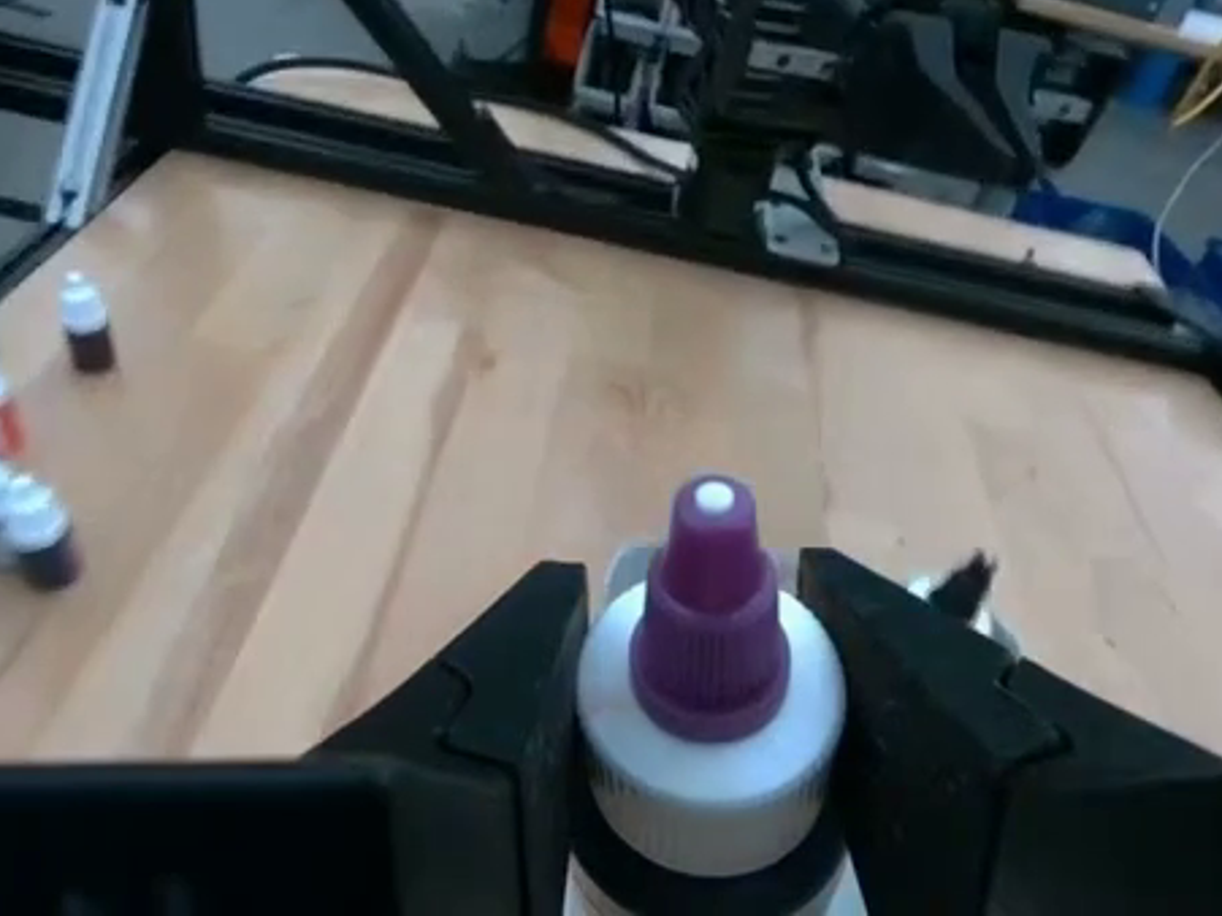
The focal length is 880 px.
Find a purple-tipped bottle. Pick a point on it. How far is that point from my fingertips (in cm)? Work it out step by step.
Where the fingertips would meet: pixel (694, 582), depth: about 10.9 cm
Purple-tipped bottle: pixel (708, 662), depth: about 7.5 cm
Forward = object depth - fingertip depth = 7.5 - 10.9 = -3.4 cm
Right of the fingertips: about -0.2 cm
Down from the fingertips: about 0.1 cm
Total distance = sqrt(forward^2 + right^2 + down^2) = sqrt((-3.4)^2 + (-0.2)^2 + 0.1^2) = 3.4 cm
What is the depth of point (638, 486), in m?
0.418
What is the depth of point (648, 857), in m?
0.082
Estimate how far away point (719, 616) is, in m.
0.074
